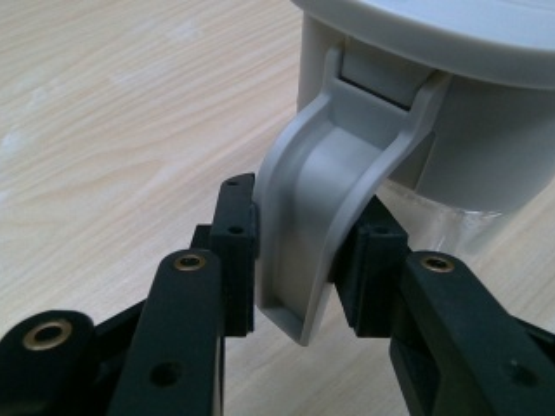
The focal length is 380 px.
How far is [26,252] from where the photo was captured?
167 millimetres

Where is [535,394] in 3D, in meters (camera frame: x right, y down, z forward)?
(0.032, 0.023, 0.047)

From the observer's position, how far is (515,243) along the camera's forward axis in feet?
0.546

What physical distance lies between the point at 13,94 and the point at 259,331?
0.218 metres

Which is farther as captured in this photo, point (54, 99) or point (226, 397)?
point (54, 99)

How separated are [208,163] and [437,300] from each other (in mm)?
150

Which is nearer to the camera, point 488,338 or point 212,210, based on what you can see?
point 488,338

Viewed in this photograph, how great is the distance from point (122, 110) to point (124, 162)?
0.042 m

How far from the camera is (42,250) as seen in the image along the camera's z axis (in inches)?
6.58

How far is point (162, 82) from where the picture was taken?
0.769ft

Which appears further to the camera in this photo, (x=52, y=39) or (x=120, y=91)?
(x=52, y=39)

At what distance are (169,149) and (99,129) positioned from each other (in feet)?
0.152

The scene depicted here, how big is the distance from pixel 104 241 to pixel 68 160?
0.060m

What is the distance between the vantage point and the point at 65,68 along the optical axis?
0.245 metres

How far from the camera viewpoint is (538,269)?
0.523 ft

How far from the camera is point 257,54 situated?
0.817 ft

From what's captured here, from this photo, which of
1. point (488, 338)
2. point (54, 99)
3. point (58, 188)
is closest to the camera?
point (488, 338)

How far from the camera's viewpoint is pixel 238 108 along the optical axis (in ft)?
0.719

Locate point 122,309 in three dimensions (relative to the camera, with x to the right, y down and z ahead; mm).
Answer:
(-63, 41, 151)

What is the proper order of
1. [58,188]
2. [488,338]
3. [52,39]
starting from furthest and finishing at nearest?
[52,39]
[58,188]
[488,338]

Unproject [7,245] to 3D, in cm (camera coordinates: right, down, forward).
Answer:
(-12.5, 1.7, 16.9)

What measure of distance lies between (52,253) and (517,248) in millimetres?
206

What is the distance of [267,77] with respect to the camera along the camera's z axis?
23.5 centimetres
